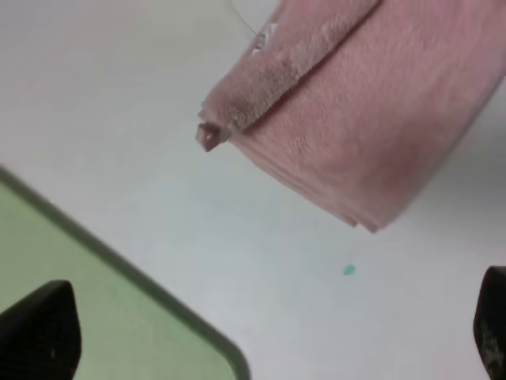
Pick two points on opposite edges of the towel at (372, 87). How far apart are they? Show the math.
Physical span ≈ 15.0 cm
Edge pixels: (273, 14), (452, 146)
Span in the image = √((452 - 273)² + (146 - 14)²) = 222 px
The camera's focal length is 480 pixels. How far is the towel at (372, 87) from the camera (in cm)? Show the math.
Distance = focal length × physical span / span in the image = 480 × 15.0 / 222 = 32.4 cm
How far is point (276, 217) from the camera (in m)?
0.338
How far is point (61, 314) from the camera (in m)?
0.099
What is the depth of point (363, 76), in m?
0.314
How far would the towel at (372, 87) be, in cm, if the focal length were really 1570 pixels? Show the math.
Distance = focal length × physical span / span in the image = 1570 × 15.0 / 222 = 106.1 cm
